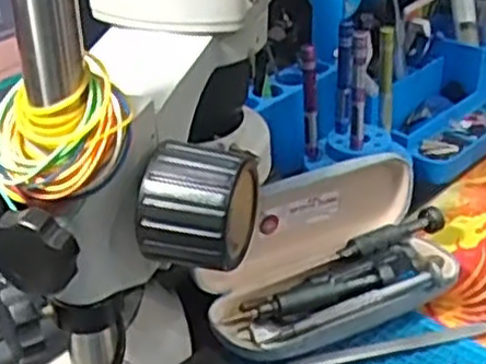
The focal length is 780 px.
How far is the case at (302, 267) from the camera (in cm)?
48.2
